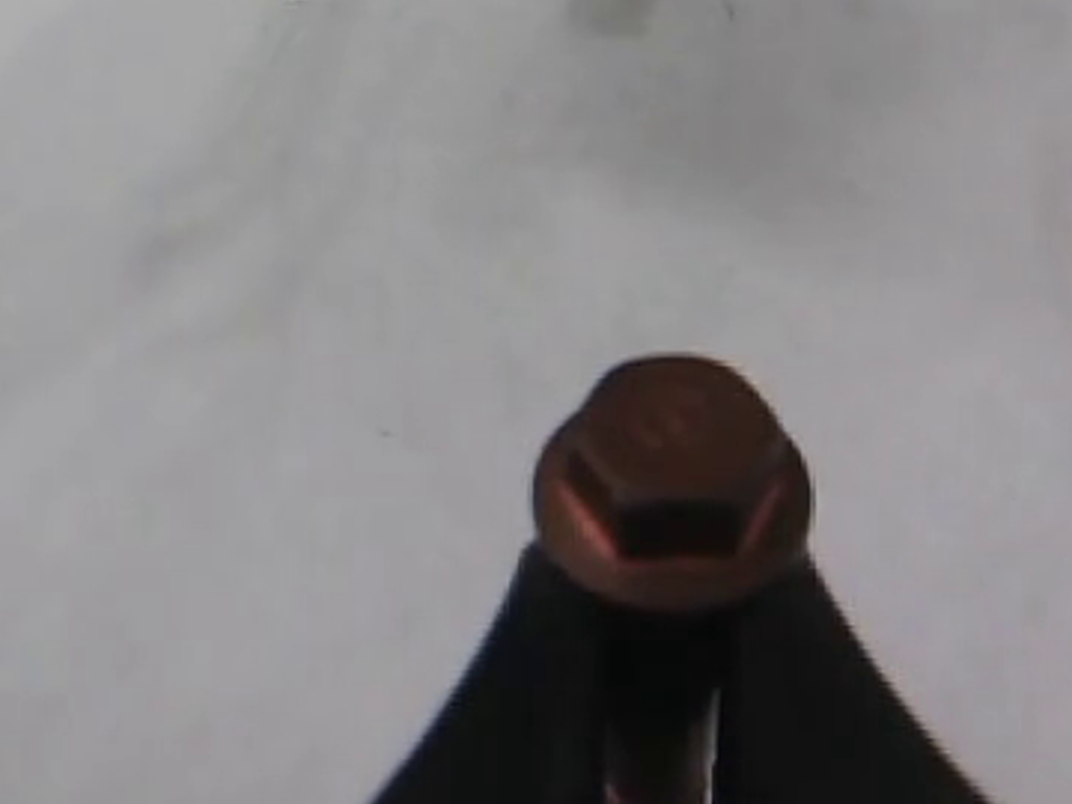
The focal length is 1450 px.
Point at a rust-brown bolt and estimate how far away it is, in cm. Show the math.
Position in the image: (671, 483)
Opposite edges: (584, 406), (763, 585)
Apparent span = sqrt((763 - 584)^2 + (585 - 406)^2) = 253 px
True span: about 1.6 cm
Distance from the camera = focal length * true span / apparent span = 1450 * 1.6 / 253 = 9.2 cm
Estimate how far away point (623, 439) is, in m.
0.09
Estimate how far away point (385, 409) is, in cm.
37.4
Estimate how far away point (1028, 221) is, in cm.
33.0
